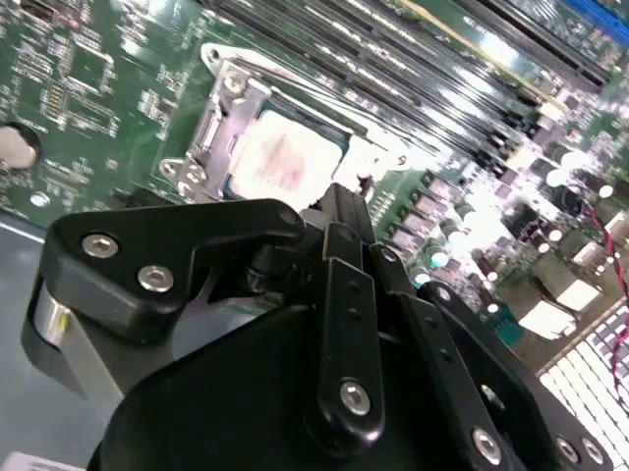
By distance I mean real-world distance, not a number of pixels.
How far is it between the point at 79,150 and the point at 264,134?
9.0 cm

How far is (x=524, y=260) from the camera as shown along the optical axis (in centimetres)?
21.1

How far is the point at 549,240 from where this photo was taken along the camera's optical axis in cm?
20.7

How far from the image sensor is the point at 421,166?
18.5cm

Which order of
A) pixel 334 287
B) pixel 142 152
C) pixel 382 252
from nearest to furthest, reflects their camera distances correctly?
pixel 334 287 → pixel 382 252 → pixel 142 152

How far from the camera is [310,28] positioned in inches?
6.10

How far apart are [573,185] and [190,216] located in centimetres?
18.5

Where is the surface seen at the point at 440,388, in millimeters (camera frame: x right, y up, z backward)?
(25, -30, -75)

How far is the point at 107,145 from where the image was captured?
7.13 inches

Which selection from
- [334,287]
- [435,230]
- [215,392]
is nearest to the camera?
[215,392]

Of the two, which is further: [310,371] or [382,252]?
[382,252]

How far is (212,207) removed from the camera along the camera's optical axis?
0.102 metres

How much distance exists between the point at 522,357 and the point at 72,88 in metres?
0.262

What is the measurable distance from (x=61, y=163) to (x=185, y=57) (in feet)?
0.268

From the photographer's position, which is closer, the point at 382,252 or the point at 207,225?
the point at 207,225

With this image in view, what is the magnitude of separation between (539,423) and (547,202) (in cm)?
14.1

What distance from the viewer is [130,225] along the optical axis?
3.24 inches

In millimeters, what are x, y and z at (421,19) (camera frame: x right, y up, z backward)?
(43, 85, -153)

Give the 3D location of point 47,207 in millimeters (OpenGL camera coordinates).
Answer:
(-135, 13, -196)

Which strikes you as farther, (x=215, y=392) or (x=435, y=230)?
(x=435, y=230)

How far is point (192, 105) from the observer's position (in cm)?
17.2

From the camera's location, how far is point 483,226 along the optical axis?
20.1 centimetres

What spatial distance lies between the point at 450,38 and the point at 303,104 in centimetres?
6.6
